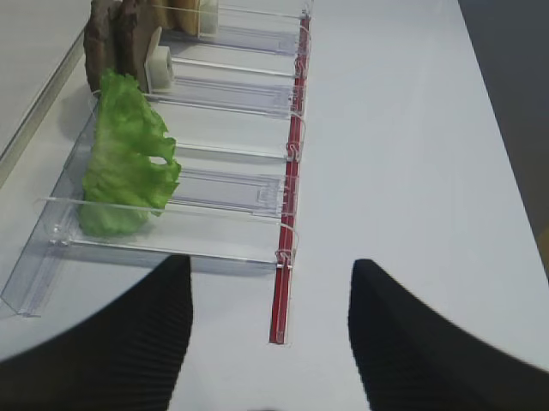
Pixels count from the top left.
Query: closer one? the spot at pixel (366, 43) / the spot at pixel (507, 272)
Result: The spot at pixel (507, 272)
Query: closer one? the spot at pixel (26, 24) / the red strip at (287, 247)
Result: The red strip at (287, 247)
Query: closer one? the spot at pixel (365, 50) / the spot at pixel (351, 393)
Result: The spot at pixel (351, 393)
